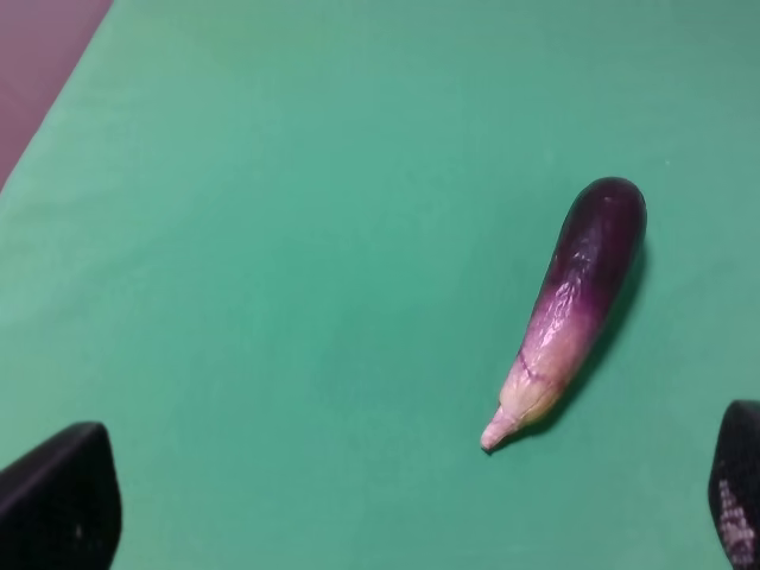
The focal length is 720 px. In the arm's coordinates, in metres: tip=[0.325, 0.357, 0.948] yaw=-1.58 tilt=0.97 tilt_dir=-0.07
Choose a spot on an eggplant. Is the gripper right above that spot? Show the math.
Eggplant: pixel (600, 240)
Spot straight below the gripper: below the picture
Gap right in the picture ≈ 0.122 m
Gap up in the picture ≈ 0.175 m
Picture right, in the arm's axes = (cos(yaw), sin(yaw)) = (cos(-1.58), sin(-1.58)) = (-0.009, -1.000)
Picture up, in the arm's axes = (-sin(yaw), cos(yaw)) = (1.000, -0.009)
Move = gap right * picture right + gap up * picture up = 0.122 * (-0.009, -1.000) + 0.175 * (1.000, -0.009) = (0.174, -0.124) m
Goal = tip + move = (0.325, 0.357) + (0.174, -0.124) = (0.499, 0.233) m
Length of the move = sqrt(0.174^2 + (-0.124)^2) = 0.214 m
Lined up (within 0.02 m)? 0.214 >= 0.02, so no
